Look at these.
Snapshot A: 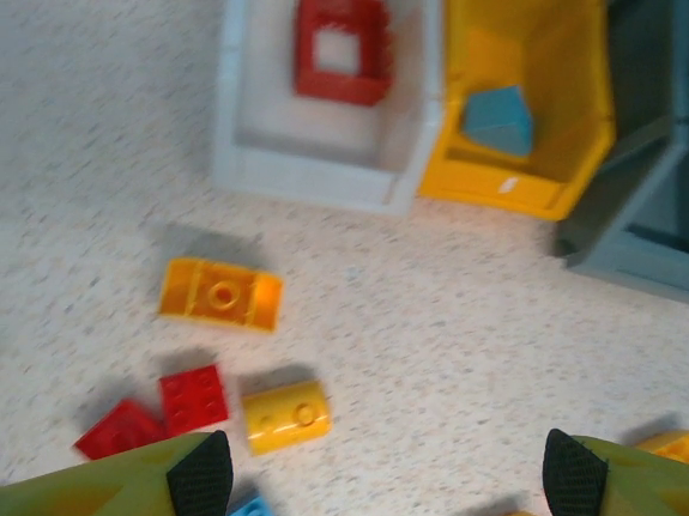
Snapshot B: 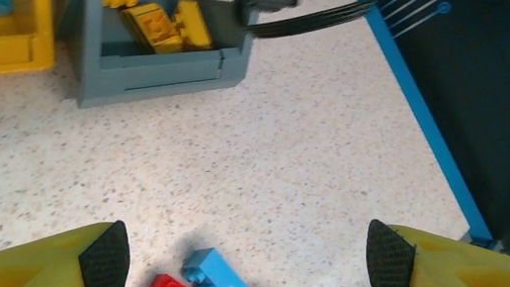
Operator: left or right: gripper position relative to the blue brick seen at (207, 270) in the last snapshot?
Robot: right
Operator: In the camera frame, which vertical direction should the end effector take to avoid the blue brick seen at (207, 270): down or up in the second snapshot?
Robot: up
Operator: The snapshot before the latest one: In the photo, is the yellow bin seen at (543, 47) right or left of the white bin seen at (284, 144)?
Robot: right
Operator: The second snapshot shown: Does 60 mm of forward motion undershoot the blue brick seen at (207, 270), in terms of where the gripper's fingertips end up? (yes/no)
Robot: Yes.
